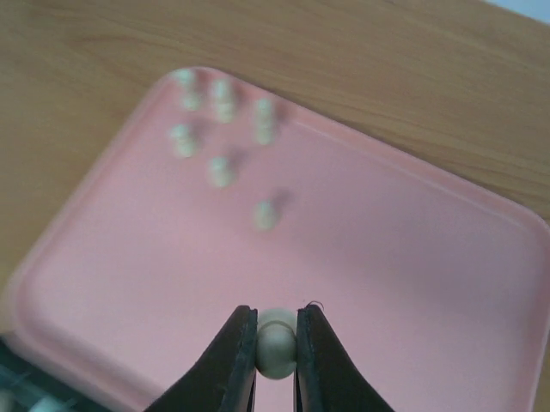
<question>Report the depth value at the spot at pixel 181,38.
A) 2.6 in
B) 11.2 in
C) 5.4 in</question>
<answer>B</answer>
<question>camera to the spot at pixel 284,205 distance pls
A) 2.9 in
B) 9.3 in
C) 1.6 in
D) 5.2 in</question>
<answer>B</answer>
<question>Report the point-to-point distance between the spot at pixel 381,349 and the spot at pixel 408,181.
A) 2.9 in
B) 4.6 in
C) 1.8 in
D) 1.1 in</question>
<answer>B</answer>
<question>Distance, the spot at pixel 409,357 to the spot at pixel 326,233?
A) 1.4 in
B) 0.8 in
C) 3.6 in
D) 2.2 in</question>
<answer>C</answer>
<question>Depth estimate for the spot at pixel 381,349, please.
A) 2.4 in
B) 15.1 in
C) 4.4 in
D) 8.1 in</question>
<answer>D</answer>
